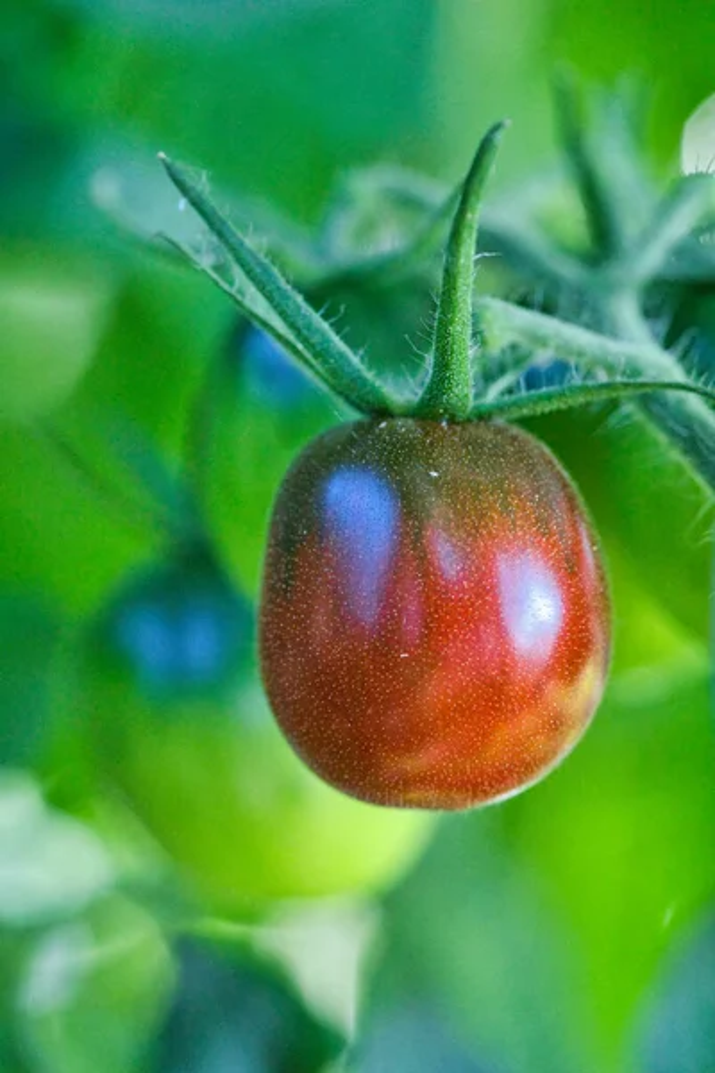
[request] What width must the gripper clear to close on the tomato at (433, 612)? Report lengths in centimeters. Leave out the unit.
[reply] 2.7
